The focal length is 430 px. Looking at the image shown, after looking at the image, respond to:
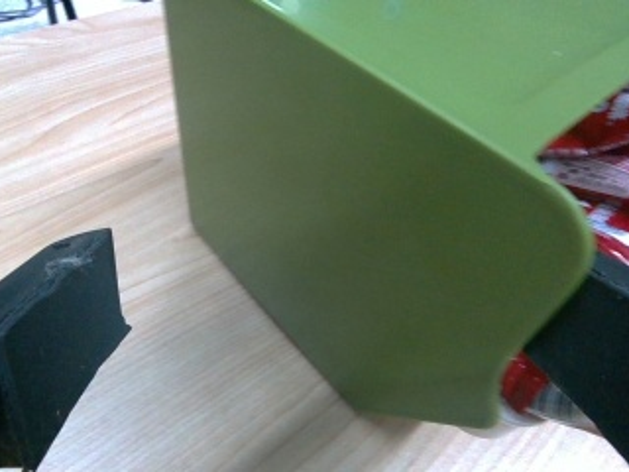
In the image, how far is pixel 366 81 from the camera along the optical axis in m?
0.088

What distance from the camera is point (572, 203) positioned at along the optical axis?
70mm

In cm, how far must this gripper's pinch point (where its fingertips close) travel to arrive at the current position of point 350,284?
1.9

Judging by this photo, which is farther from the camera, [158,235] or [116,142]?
[116,142]

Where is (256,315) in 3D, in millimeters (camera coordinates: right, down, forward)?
(-27, 36, 192)

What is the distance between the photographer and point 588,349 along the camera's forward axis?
7.2 centimetres

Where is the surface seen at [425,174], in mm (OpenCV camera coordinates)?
(22, -12, 88)

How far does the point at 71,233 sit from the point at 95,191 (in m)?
0.030

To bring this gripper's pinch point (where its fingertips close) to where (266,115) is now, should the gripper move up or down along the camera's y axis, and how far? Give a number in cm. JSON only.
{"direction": "up", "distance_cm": 4.2}

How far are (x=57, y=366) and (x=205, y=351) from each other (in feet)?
0.377

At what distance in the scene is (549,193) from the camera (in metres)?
0.071

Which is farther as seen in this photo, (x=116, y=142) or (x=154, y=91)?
(x=154, y=91)

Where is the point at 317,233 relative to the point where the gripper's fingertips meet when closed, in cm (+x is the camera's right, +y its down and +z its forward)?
(0.2, -0.8, 1.4)

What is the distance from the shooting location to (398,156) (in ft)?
0.298

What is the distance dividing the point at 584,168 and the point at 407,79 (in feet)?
0.344

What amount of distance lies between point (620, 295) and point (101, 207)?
0.722ft

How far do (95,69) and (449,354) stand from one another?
12.09 inches

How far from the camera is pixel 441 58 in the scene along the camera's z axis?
9.9 centimetres

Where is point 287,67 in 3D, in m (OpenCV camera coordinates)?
(-0.007, -0.041, 0.104)

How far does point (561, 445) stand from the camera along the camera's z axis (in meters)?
0.176

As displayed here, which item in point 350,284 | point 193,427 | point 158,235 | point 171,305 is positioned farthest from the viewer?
point 158,235

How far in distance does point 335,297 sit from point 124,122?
0.201 meters

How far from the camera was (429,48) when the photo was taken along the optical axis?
0.335ft

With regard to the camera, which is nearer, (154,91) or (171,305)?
(171,305)

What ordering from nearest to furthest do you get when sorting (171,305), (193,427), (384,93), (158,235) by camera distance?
(384,93) < (193,427) < (171,305) < (158,235)

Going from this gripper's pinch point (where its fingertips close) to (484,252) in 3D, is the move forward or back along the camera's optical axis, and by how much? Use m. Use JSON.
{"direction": "back", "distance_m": 0.028}

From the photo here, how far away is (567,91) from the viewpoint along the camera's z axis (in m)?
0.090
